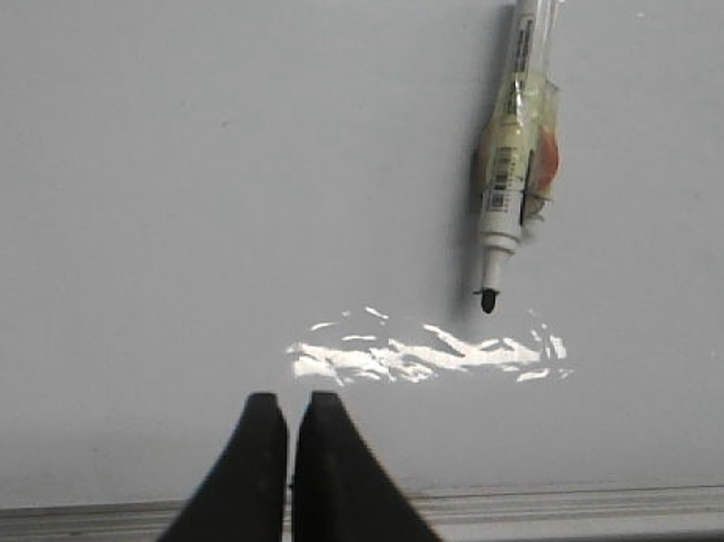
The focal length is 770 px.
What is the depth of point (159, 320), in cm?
27.4
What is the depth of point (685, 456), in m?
0.278
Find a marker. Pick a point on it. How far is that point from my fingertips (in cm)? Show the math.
Where the fingertips would meet: pixel (289, 448), depth ~ 11.6 cm
Marker: pixel (514, 130), depth ~ 27.2 cm
Ahead = object depth - fingertip depth = 27.2 - 11.6 = 15.6 cm
Right of the fingertips ~ 7.9 cm
Down from the fingertips ~ -6.7 cm
Distance = sqrt(ahead**2 + right**2 + down**2) = sqrt(15.6**2 + 7.9**2 + (-6.7)**2) = 18.7 cm
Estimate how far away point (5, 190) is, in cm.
28.0
